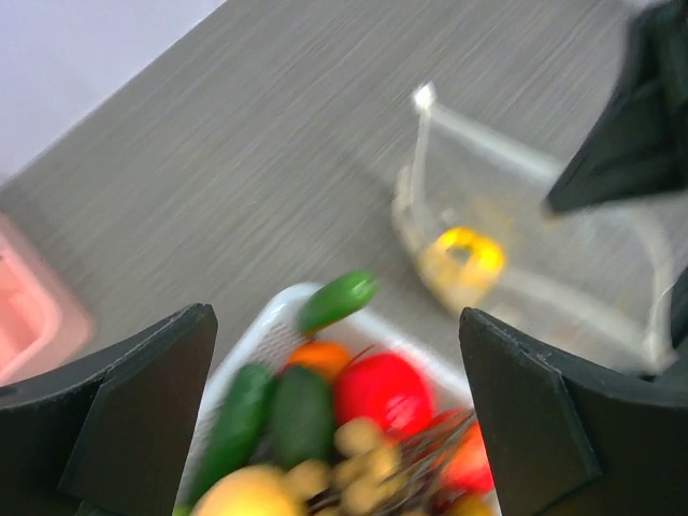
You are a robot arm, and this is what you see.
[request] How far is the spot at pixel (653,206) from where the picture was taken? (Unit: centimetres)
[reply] 50.9 cm
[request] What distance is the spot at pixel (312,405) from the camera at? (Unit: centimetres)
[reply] 33.3 cm
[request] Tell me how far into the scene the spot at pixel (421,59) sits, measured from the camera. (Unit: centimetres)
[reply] 57.7 cm
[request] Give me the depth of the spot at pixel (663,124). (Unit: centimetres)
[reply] 22.6 cm
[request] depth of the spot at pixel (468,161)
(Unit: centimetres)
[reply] 53.3 cm
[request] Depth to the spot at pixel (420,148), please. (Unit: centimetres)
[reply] 54.0 cm
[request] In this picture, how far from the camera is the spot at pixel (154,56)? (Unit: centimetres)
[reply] 59.9 cm
